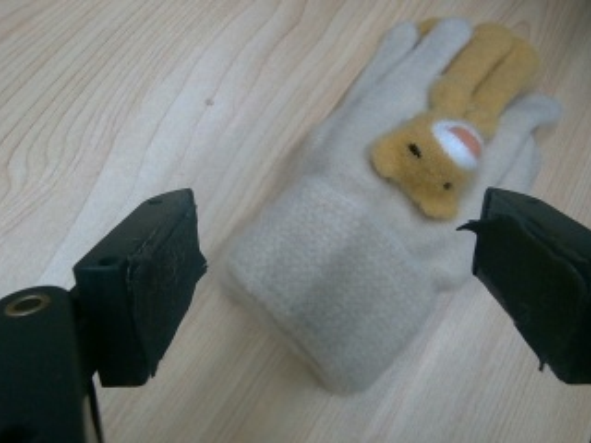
How far is the fuzzy fleece glove @ (381, 213) from where the picture was taken? (Unit: cm) 16.0 cm
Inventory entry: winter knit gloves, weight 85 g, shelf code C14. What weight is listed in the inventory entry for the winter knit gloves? The listed weight is 85 g.
How far are the smooth pale wood table @ (58, 111) and the fuzzy fleece glove @ (381, 213) from each other? (Unit: cm) 15.6 cm
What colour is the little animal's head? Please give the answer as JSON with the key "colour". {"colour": "golden brown"}
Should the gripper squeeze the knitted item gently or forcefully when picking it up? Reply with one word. Gently
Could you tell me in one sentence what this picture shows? A soft, pale knitted glove decorated with a fuzzy animal face lies on a light wood-grain surface between two black gripper jaws.
